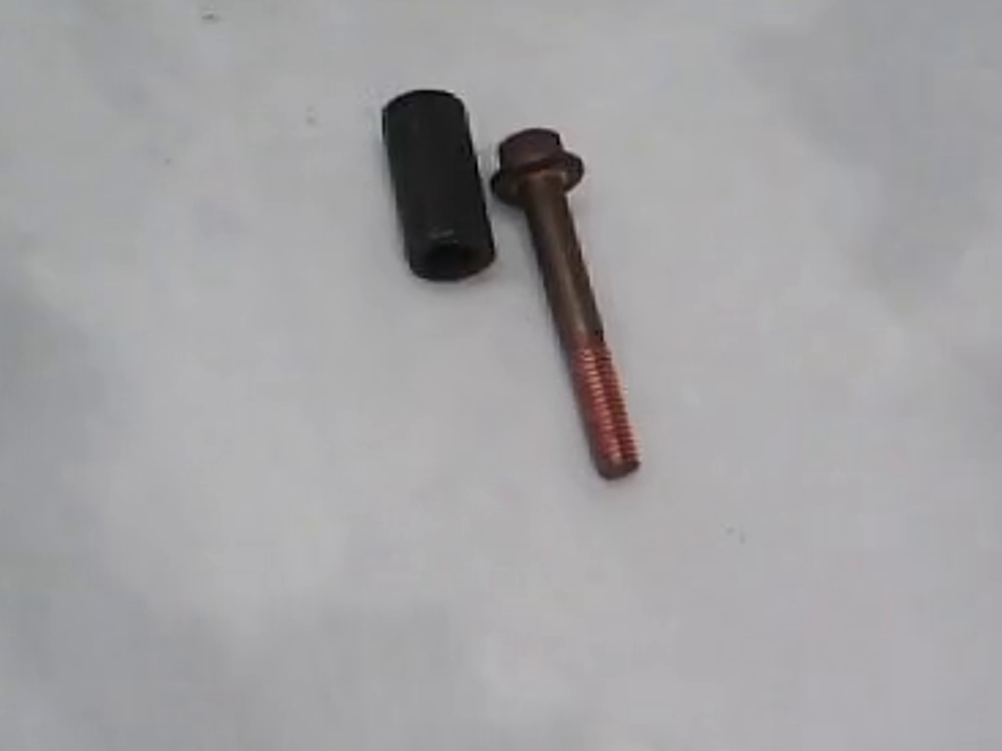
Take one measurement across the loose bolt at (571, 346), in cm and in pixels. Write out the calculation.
True size: about 7.7 cm
Edges: (528, 131), (596, 471)
Size in pixels = sqrt((596 - 528)^2 + (471 - 131)^2) = 347 px
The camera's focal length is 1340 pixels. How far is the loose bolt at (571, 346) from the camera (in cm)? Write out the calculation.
Distance = focal length * true size / size in pixels = 1340 * 7.7 / 347 = 29.7 cm
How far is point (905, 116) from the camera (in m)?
0.375
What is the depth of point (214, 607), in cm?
24.1
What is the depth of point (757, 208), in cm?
33.7
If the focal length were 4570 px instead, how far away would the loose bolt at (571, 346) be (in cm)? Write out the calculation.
Distance = focal length * true size / size in pixels = 4570 * 7.7 / 347 = 101.4 cm
